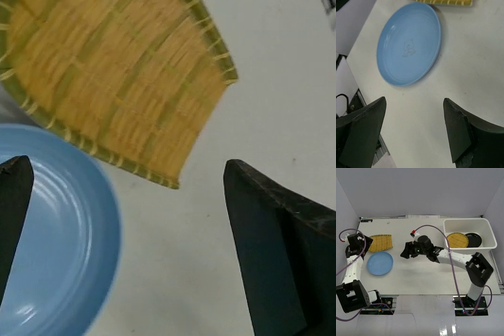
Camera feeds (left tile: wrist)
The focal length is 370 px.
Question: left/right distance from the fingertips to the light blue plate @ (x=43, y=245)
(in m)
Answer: left 0.069

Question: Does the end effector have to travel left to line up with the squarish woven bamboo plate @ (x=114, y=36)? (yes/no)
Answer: yes

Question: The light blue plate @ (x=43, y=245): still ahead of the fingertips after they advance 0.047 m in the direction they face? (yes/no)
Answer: no

